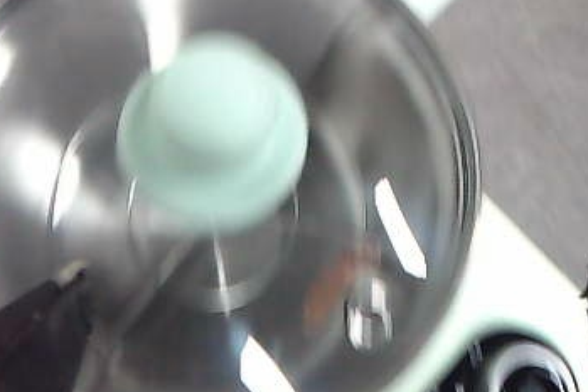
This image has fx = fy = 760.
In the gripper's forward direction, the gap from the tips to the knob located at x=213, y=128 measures 6.2 cm.
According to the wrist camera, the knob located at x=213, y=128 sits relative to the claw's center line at 0.2 cm up.
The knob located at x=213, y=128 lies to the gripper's left.
